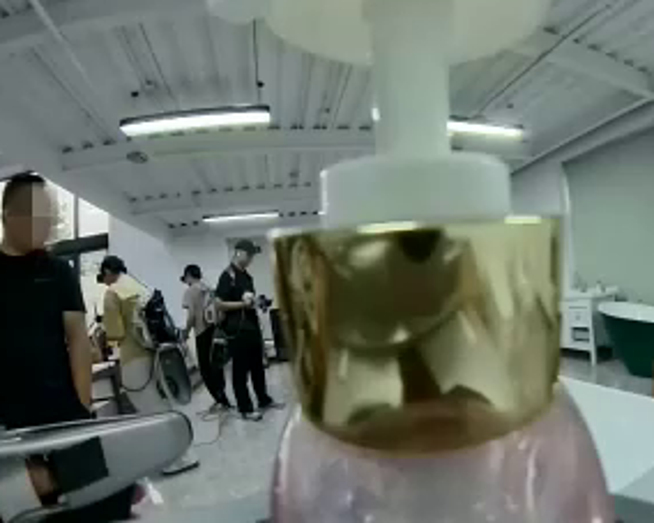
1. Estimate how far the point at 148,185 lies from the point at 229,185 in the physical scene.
1.13 m
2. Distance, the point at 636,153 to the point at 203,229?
6.90 m
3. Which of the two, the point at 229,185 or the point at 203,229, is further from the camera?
The point at 203,229
